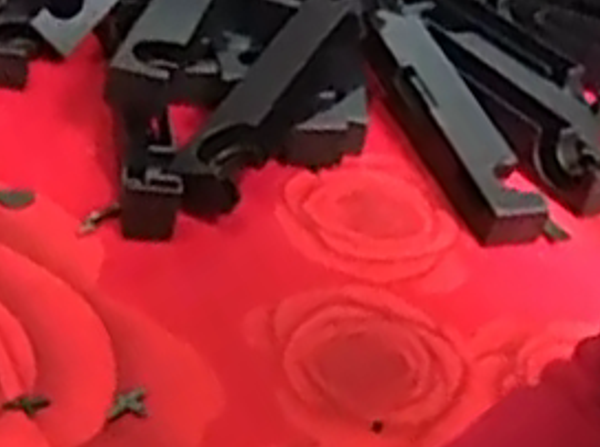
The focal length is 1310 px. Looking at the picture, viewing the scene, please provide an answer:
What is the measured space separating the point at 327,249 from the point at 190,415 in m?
0.143

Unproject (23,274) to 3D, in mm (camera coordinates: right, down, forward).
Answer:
(-122, 23, 568)

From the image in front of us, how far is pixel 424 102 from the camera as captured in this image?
70.7cm

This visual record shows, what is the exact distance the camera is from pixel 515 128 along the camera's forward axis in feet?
2.259

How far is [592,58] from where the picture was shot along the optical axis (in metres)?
0.813

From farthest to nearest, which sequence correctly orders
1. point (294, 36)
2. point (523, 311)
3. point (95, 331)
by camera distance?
point (294, 36) > point (523, 311) > point (95, 331)

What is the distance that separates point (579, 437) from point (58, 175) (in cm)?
33.4

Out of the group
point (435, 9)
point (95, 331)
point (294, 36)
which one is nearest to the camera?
point (95, 331)

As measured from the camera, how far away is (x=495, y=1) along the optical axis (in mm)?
830

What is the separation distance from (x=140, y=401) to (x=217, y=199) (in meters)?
0.130

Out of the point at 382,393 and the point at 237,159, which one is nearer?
the point at 382,393

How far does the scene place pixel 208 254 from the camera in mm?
608

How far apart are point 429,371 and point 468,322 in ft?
0.151

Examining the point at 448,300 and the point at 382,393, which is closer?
the point at 382,393

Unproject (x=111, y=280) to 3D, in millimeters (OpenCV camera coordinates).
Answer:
(-83, 26, 576)

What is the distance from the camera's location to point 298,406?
52.7 cm

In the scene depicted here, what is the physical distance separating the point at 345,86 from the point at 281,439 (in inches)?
9.75

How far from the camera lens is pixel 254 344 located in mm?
556

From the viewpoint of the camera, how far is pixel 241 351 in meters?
0.551

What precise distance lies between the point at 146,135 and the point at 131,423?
0.201 metres

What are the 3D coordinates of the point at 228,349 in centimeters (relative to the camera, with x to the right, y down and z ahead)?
(-3.0, 5.3, 55.1)

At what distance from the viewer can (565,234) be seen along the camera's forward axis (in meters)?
0.654
